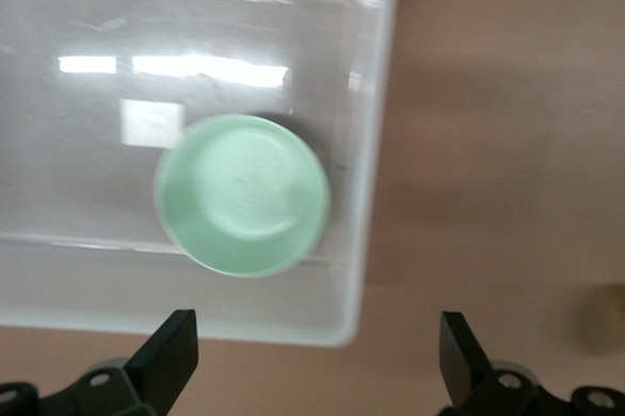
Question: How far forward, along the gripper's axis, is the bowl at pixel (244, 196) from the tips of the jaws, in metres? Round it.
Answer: 0.18 metres ahead.

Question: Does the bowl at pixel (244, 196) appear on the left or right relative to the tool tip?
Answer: Easy: left.

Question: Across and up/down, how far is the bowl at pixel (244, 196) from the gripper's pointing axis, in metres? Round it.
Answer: Move the gripper 0.07 metres to the left and 0.03 metres up.

